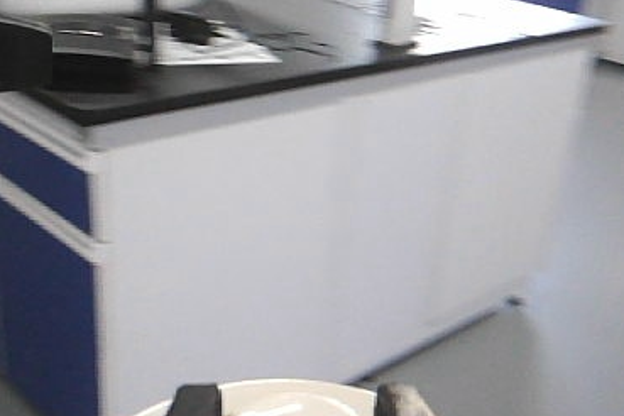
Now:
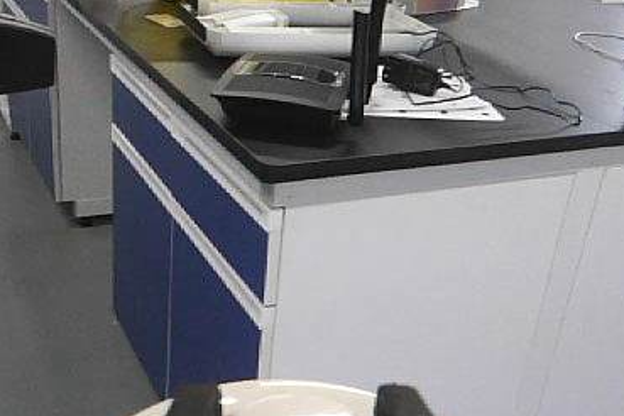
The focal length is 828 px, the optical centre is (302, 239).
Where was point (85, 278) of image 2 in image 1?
out of view
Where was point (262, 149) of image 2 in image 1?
[73, 98]
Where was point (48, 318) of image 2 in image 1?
out of view
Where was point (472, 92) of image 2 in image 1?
[244, 39]
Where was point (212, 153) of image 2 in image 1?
[18, 111]
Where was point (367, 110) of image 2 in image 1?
[157, 60]
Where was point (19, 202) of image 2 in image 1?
out of view
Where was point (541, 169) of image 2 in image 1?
[314, 99]
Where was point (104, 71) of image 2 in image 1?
out of view
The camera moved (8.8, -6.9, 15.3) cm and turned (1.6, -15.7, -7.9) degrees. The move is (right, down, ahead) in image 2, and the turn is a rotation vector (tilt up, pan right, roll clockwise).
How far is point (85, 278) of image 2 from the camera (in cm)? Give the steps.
In image 1: out of view, so can't triangulate
Depth ~ 228.3 cm
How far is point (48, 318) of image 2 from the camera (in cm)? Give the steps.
In image 1: out of view, so can't triangulate
Depth ~ 207.5 cm
